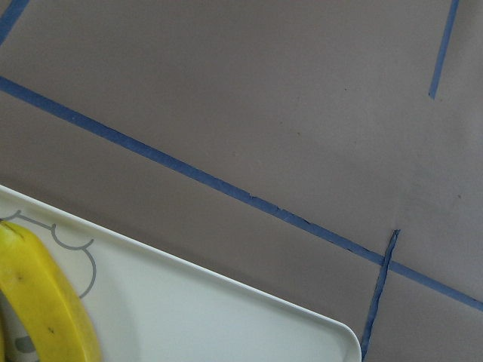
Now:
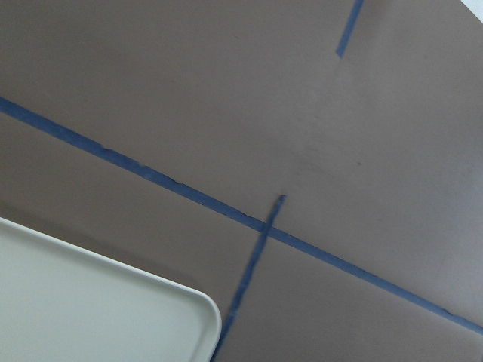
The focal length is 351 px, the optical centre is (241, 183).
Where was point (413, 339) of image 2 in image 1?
out of view
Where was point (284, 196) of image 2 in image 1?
[398, 231]
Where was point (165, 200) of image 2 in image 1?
[302, 239]
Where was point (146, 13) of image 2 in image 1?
[275, 78]
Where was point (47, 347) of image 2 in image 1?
out of view
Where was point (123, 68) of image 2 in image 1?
[261, 126]
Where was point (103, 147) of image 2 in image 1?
[251, 196]
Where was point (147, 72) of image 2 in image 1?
[280, 128]
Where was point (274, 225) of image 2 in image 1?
[392, 259]
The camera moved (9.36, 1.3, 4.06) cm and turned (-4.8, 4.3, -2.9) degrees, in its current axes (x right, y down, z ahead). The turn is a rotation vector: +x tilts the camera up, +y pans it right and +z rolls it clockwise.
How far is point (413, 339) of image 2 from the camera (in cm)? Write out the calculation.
Same point in image 1: out of view, so can't triangulate
Depth ≈ 41.8 cm
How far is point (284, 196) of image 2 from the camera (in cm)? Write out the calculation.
Same point in image 1: (398, 231)
Lens distortion: small
With the camera's turn undone = (398, 231) rotated by (4.8, -4.3, 2.9) degrees = (364, 207)
Parallax in x = 364 - 284 = 80 px
Pixels from centre = 364 - 241 = 123 px
Depth = (focal length · move right - pixels from centre · move ahead) / parallax = (351 · 9.36 - 123 · 4.06) / 80 = (3285.36 - 499.38) / 80 = 2785.98 / 80 = 34.8 cm
